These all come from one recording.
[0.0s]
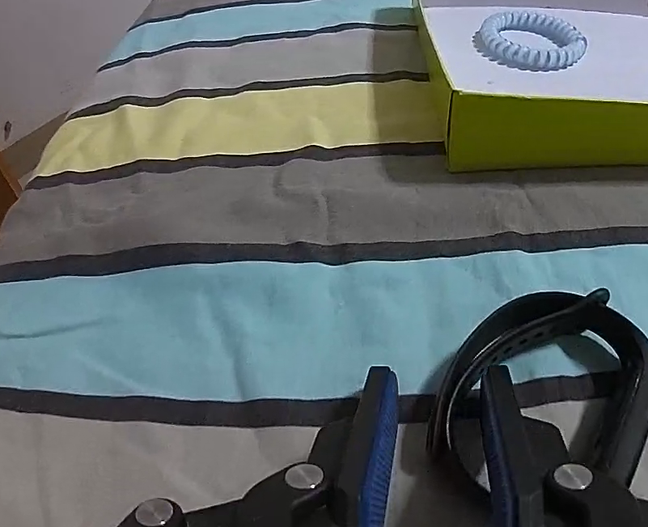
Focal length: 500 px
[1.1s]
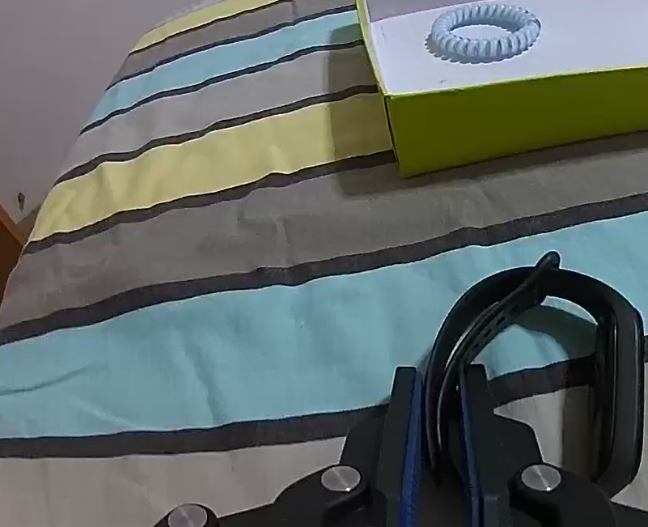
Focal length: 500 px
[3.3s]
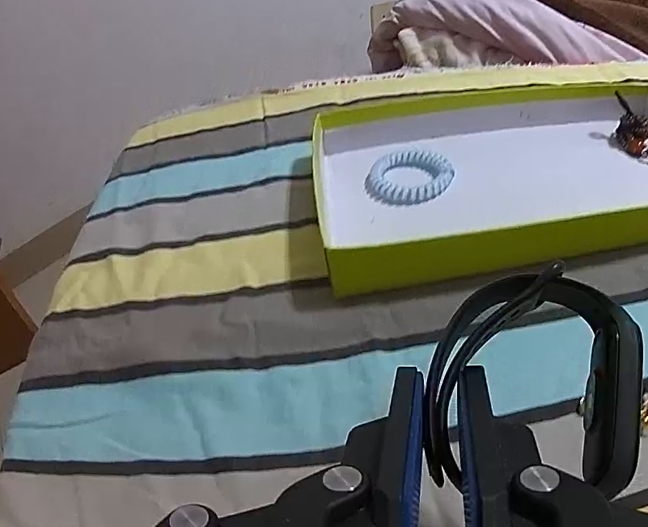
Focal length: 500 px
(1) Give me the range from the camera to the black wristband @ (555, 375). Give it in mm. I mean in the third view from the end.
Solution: 124
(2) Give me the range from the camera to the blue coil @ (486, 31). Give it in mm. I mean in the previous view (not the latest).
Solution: 229
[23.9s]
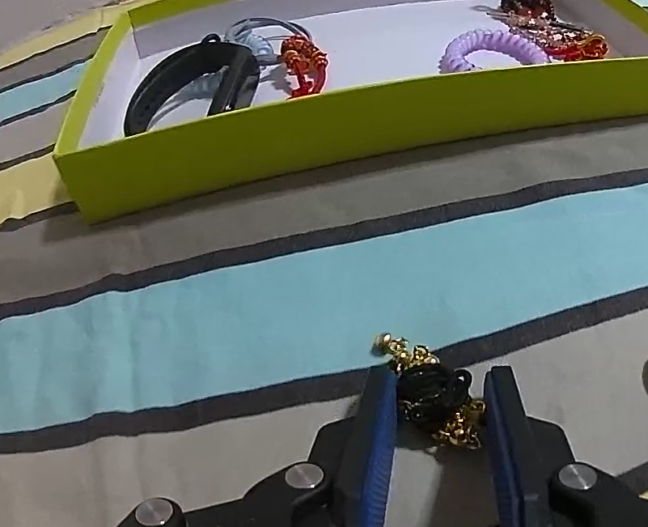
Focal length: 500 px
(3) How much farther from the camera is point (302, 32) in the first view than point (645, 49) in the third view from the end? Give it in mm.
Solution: 63
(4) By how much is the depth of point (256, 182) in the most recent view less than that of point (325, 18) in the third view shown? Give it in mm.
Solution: 1120
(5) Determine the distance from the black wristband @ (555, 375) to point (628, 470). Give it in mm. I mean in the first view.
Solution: 37
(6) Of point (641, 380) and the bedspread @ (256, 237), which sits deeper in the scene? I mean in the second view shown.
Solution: bedspread @ (256, 237)
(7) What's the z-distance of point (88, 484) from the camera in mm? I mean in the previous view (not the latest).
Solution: 203
